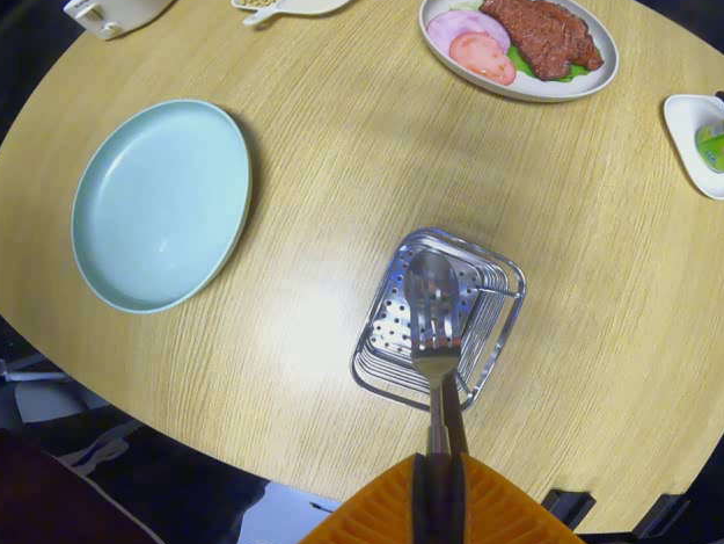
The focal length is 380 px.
point x=681, y=137 camera depth: 25.9 centimetres
straight-line distance the white oval plate at x=605, y=44 to the round pale wooden table at x=337, y=172: 30.4 centimetres
direct distance point x=220, y=360–the small white square dish at x=688, y=121: 53.4 centimetres
point x=256, y=355 to the round light blue plate at x=161, y=204 dist: 17.6 centimetres
the round light blue plate at x=161, y=204 distance from viewpoint: 30.6 centimetres
the round pale wooden table at x=337, y=172 z-depth: 29.9 centimetres
lens-to-point x=220, y=360 distance: 30.2 centimetres
distant one of point x=315, y=371, point x=513, y=492: point x=315, y=371
